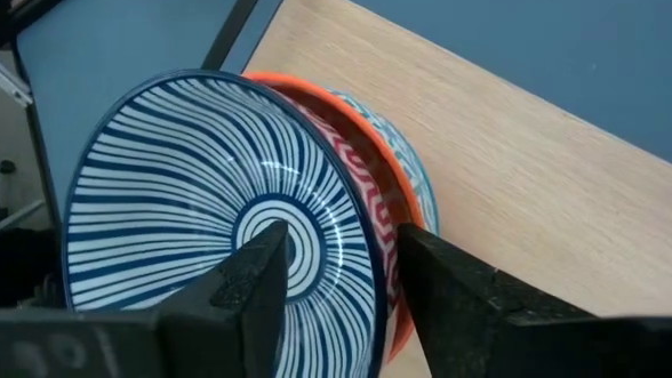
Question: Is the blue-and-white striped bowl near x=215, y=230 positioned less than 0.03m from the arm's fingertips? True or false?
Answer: false

